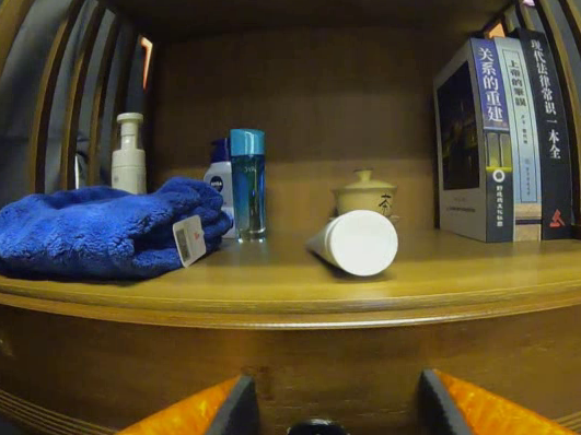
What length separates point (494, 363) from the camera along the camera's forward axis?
0.454 ft

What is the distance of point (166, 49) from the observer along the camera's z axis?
0.564m

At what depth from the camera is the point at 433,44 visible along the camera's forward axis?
19.87 inches

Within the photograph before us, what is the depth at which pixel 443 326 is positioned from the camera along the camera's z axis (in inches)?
5.56

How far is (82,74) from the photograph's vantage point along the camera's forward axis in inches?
13.89

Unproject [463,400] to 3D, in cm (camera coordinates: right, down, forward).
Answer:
(6.4, 8.0, 10.8)

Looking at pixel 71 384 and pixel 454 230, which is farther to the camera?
pixel 454 230

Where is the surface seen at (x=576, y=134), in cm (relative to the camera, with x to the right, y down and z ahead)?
(29.4, -10.8, 28.0)

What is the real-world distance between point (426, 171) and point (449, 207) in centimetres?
10.5

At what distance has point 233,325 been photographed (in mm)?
152

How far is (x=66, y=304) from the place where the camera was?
0.564ft

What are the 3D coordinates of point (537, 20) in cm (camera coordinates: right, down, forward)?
(31.3, -31.6, 32.2)

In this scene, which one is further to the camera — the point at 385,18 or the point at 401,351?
the point at 385,18

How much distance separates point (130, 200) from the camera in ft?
0.843

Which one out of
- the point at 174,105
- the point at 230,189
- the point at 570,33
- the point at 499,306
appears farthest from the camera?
the point at 174,105

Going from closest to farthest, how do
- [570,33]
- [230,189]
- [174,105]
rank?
[570,33] < [230,189] < [174,105]

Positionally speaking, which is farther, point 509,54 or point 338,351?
point 509,54

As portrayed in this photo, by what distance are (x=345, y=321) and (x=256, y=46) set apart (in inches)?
22.05

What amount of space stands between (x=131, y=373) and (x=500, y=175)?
35.8 centimetres

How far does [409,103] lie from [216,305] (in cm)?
48.7

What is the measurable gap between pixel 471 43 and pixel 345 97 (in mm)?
243

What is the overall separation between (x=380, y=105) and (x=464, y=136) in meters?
0.191

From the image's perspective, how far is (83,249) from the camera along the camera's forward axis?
206 millimetres
